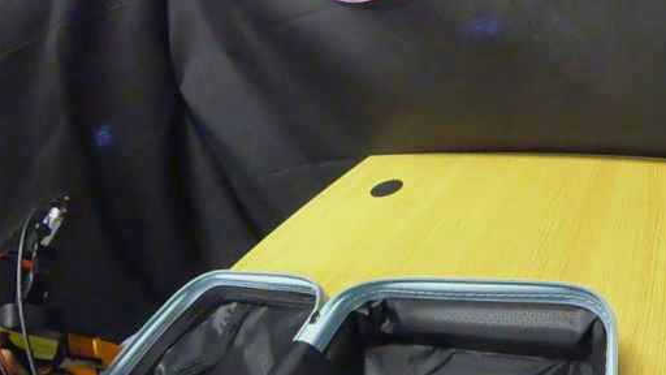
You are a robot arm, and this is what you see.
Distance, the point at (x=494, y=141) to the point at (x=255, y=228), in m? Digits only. 0.610
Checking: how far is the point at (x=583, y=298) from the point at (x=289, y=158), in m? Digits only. 0.747
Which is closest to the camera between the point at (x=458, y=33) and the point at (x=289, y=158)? point at (x=458, y=33)
